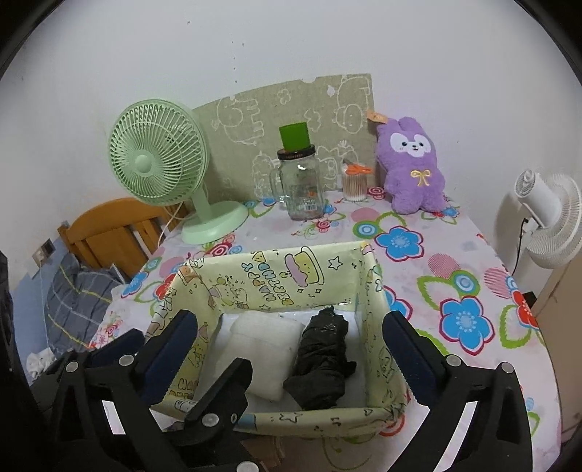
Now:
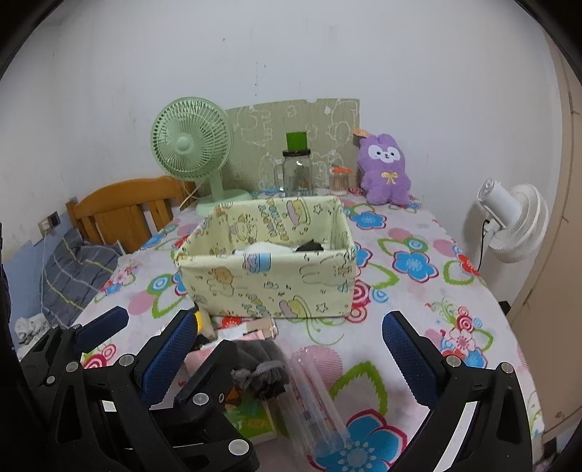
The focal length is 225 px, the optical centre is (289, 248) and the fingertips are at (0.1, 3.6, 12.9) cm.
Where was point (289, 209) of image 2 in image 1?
[290, 266]
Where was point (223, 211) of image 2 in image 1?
[193, 272]
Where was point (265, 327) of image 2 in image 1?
[267, 456]
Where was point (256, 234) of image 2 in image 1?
[246, 298]
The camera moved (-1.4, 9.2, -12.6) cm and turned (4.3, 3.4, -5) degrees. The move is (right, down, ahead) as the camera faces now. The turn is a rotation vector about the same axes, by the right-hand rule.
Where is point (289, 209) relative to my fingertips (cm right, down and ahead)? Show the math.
In image 1: (290, 266)
Lens distortion: small
Without the rotation = (290, 266) rotated by (-4.3, -3.4, 5) degrees = (274, 283)
Shift in y = 283 - 209 = 74 px
Pixels from centre = 283 - 248 = 35 px
Depth = (focal length * move down - pixels from centre * move ahead) / shift = (225 * 9.2 - 35 * (-12.6)) / 74 = (2070 - (-441)) / 74 = 2511 / 74 = 33.9 cm
Right of the camera = (x - centre x) * depth / focal length = (289 - 289) * 33.9 / 225 = 0.0 cm
Down from the camera = (y - centre y) * depth / focal length = (209 - 248) * 33.9 / 225 = -5.9 cm
From the fingertips = (right, down, depth) - fingertips = (0.0, -5.9, 33.9) - (0.1, 3.6, 12.9) = (-0.1, -9.5, 21.0) cm
If I closed now, would that point be between the fingertips? no
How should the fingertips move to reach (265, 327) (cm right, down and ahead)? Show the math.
In image 1: (267, 456)
Lens distortion: too large to triangulate
Estimated depth ≈ 23.7 cm
Right of the camera ≈ -2.7 cm
Down from the camera ≈ 8.8 cm
From the fingertips = (right, down, depth) - fingertips = (-2.7, 8.8, 23.7) - (0.1, 3.6, 12.9) = (-2.8, 5.2, 10.8) cm
If I closed now, would that point be between the fingertips? no
